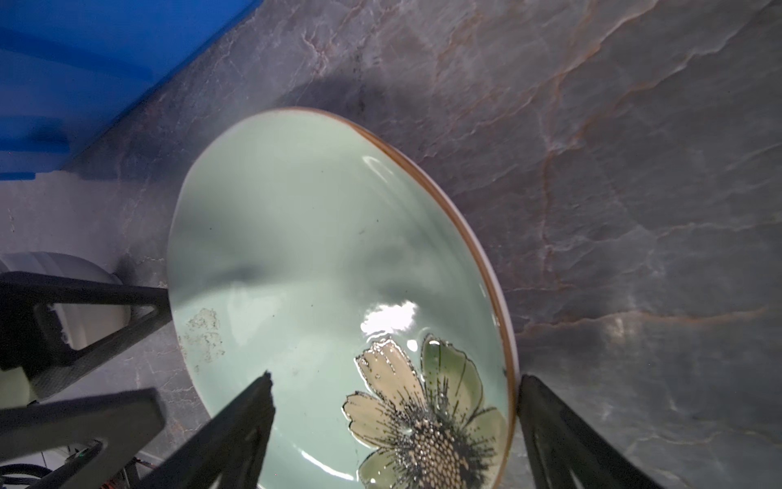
the pale green floral plate at (332,282) separation from fingertips: 6 cm
jaw alignment to the painted flower at (430,426): 2 cm right, 3 cm down
the painted flower at (430,426) camera depth: 12 cm
